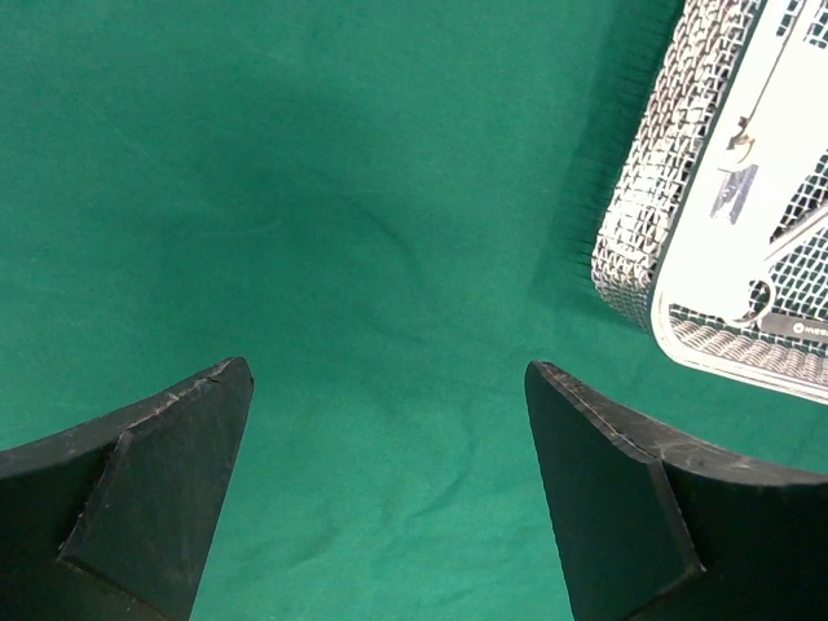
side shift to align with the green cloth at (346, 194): Left: 2.0 centimeters
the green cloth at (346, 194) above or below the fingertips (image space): Above
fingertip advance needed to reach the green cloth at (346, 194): 9.7 centimeters
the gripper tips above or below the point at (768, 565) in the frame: Above
